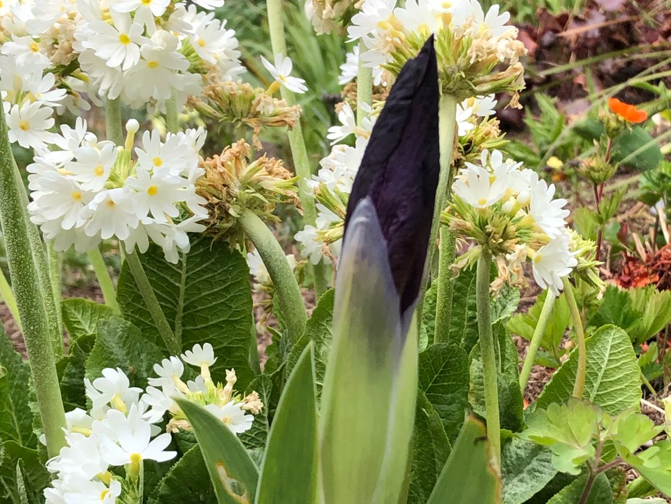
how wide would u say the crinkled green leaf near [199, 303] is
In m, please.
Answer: 0.050 m.
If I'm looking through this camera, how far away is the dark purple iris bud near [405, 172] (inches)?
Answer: 11.9 in.
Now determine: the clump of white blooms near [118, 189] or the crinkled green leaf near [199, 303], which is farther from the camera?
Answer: The crinkled green leaf.
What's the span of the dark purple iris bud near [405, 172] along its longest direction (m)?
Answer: 0.078 m.
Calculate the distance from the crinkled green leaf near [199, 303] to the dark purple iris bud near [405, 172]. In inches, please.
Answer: 7.0 in.
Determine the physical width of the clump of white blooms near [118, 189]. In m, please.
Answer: 0.058 m.
